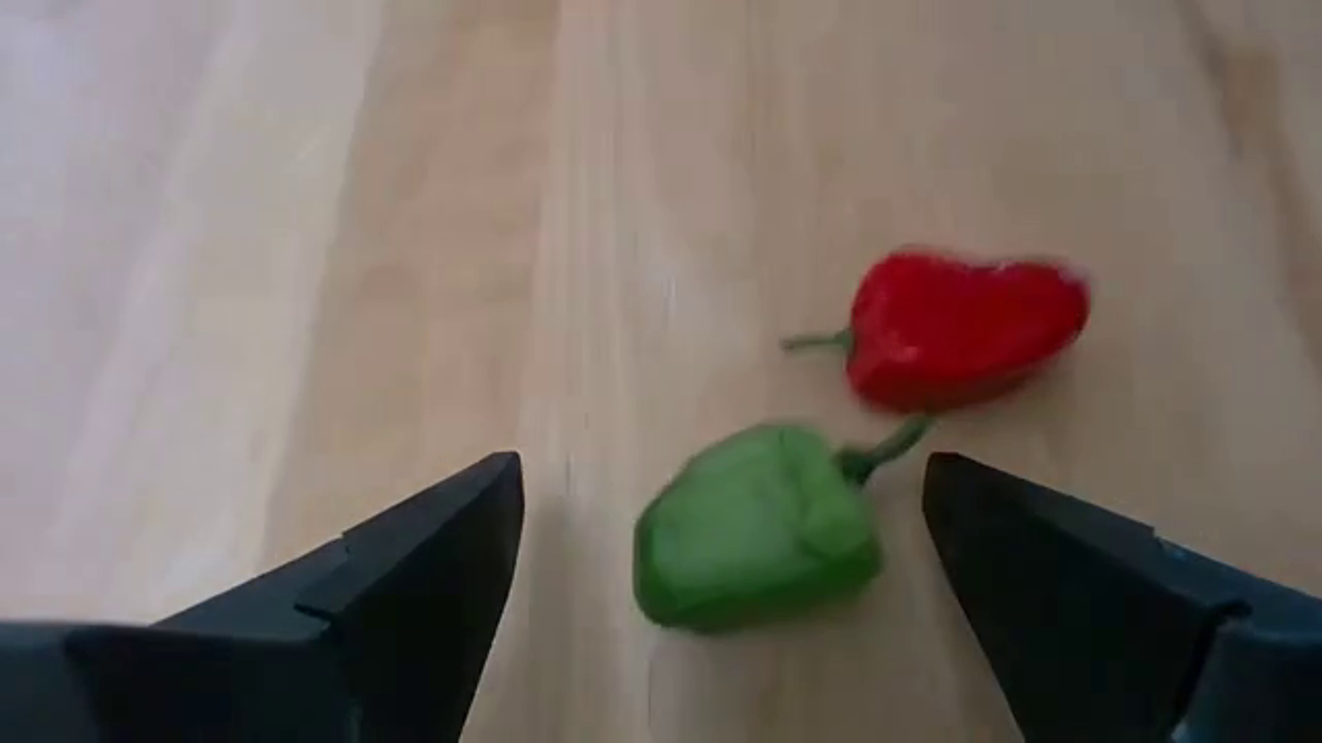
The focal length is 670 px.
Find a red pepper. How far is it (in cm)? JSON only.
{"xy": [961, 327], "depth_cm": 10.2}
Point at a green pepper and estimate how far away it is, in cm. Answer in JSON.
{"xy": [754, 525], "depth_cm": 9.3}
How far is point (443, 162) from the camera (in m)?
0.153
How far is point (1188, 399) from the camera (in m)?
0.114
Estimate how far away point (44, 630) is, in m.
0.035
